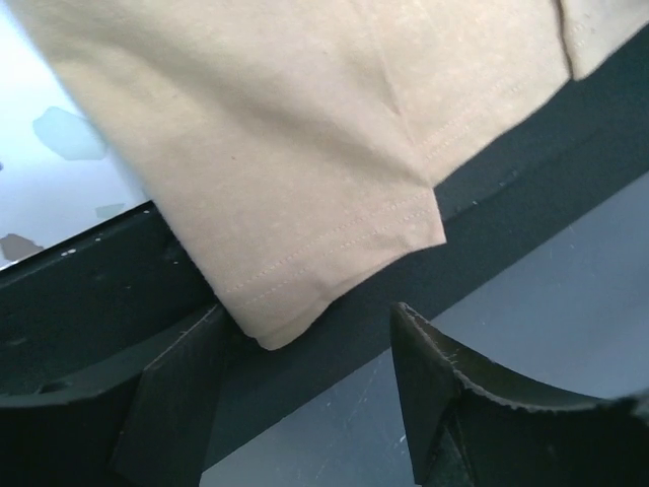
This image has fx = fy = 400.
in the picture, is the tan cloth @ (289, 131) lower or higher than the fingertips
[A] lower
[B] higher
[B] higher
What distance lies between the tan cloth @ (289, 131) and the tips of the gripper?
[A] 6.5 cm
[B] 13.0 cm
[A] 6.5 cm
